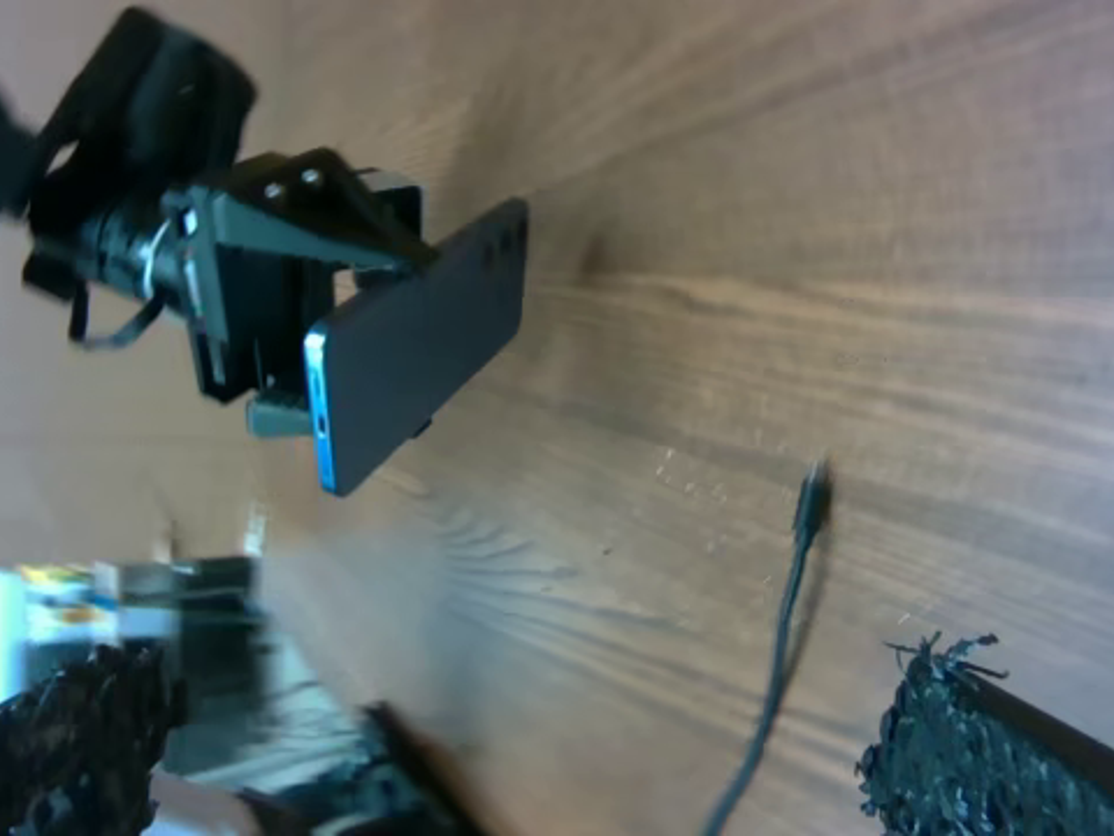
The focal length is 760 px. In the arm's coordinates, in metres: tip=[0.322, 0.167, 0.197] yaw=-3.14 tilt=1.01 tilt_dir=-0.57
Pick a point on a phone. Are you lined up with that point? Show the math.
Phone: pixel (398, 347)
Spot straight below the gripper: (1103, 559)
Offset right in the picture: about -0.190 m
Offset up in the picture: about 0.070 m
Picture right, in the arm's axes = (cos(yaw), sin(yaw)) = (cos(-3.14), sin(-3.14)) = (-1.000, -0.002)
Picture up, in the arm's axes = (-sin(yaw), cos(yaw)) = (0.002, -1.000)
Move = offset right * picture right + offset up * picture up = -0.190 * (-1.000, -0.002) + 0.070 * (0.002, -1.000) = (0.190, -0.070) m
Goal = tip + move = (0.322, 0.167) + (0.190, -0.070) = (0.512, 0.097) m
Length of the move = sqrt(0.190^2 + (-0.070)^2) = 0.202 m
Lined up (within 0.02 m)? 0.202 >= 0.02, so no
